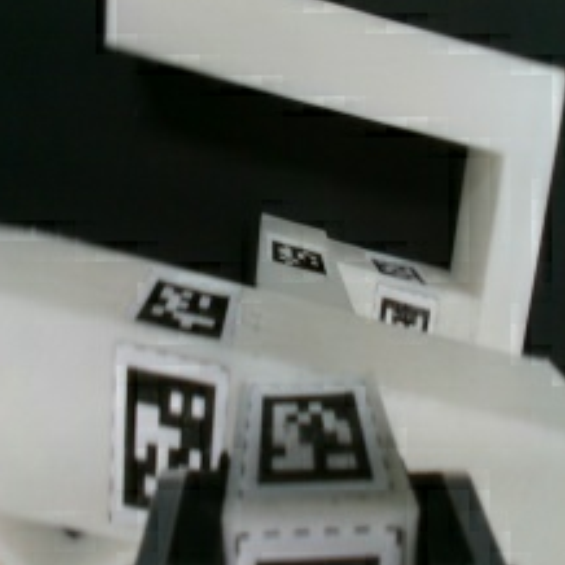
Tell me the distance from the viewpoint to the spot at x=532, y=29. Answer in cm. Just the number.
17.9
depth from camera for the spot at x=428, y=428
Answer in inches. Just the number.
3.8
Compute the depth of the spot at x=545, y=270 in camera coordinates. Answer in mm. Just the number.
196
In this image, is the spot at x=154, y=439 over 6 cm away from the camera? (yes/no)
yes
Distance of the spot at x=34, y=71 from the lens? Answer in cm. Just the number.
17.8
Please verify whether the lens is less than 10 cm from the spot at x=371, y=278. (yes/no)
no
